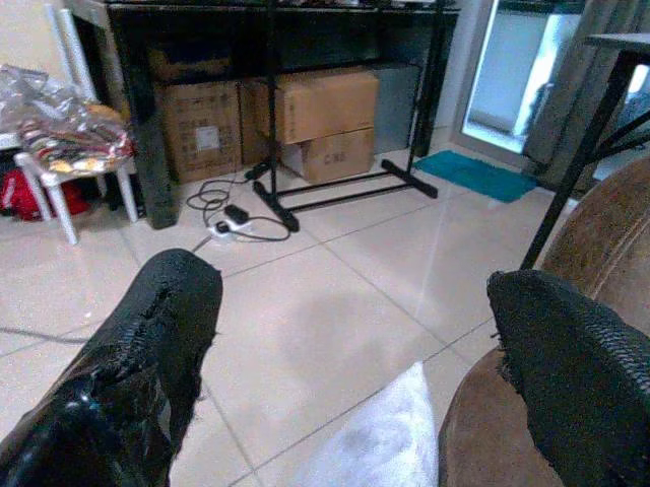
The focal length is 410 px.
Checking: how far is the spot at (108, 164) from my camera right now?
approximately 122.7 centimeters
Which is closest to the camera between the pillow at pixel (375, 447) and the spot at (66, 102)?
the pillow at pixel (375, 447)
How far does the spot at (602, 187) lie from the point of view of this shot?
approximately 49.3 centimeters
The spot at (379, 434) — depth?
approximately 46.4 centimeters
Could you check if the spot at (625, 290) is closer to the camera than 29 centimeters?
no
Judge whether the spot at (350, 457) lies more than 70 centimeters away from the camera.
no
